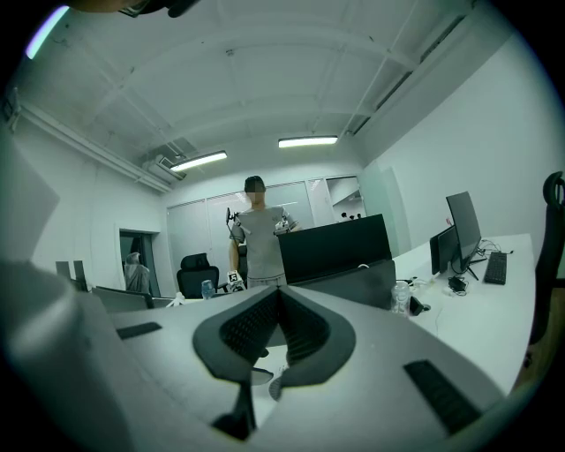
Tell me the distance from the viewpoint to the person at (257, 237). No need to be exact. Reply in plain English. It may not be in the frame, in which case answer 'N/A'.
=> Roughly 1.1 m.
